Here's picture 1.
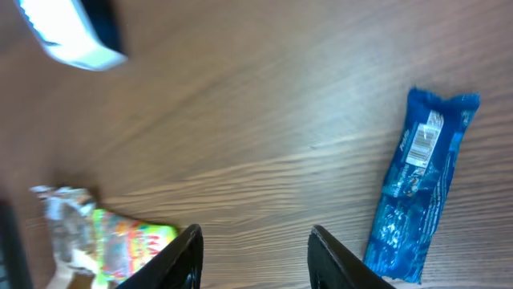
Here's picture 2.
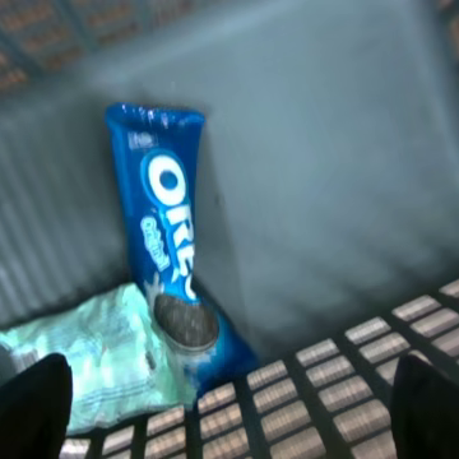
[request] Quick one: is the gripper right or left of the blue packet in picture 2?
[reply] right
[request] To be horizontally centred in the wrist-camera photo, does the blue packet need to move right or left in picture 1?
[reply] left
